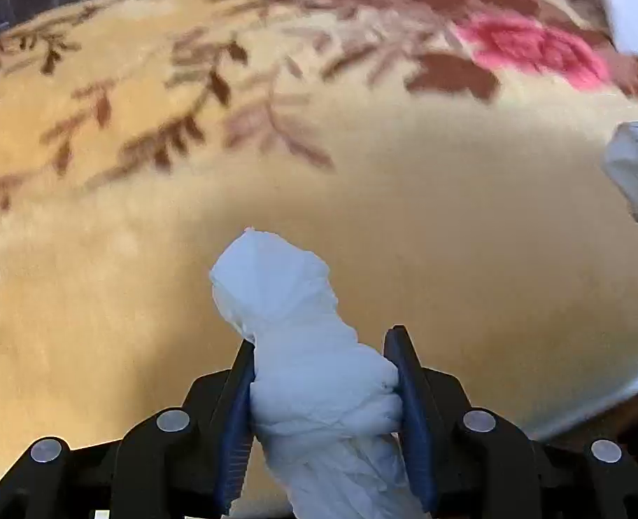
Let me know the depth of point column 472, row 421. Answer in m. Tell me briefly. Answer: Estimated at 0.078 m.
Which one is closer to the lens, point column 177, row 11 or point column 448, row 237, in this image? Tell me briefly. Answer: Closer: point column 448, row 237
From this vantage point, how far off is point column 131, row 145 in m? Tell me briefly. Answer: Looks like 0.285 m.
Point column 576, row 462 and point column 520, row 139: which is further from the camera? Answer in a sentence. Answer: My answer is point column 520, row 139.
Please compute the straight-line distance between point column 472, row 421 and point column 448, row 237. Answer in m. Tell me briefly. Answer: Looks like 0.138 m.
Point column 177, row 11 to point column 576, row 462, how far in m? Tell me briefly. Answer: Estimated: 0.569 m.
